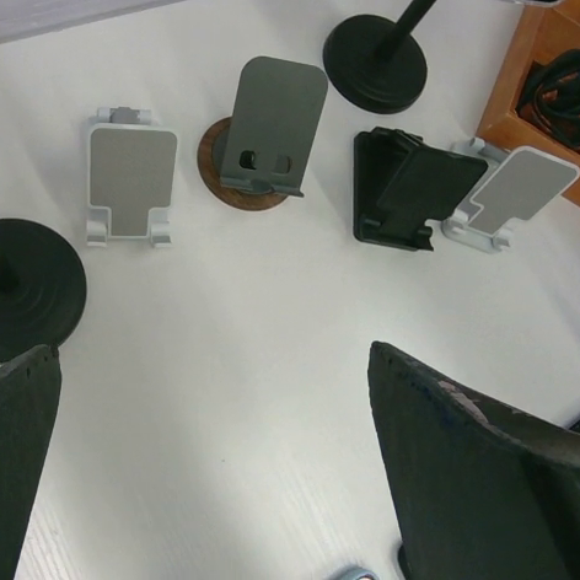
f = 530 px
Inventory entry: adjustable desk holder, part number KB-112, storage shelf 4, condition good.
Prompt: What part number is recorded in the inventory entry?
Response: KB-112

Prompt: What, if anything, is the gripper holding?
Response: Nothing

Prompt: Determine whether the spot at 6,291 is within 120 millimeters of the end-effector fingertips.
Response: No

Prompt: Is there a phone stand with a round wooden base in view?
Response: Yes, there is.

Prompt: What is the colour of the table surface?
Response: The table surface is white.

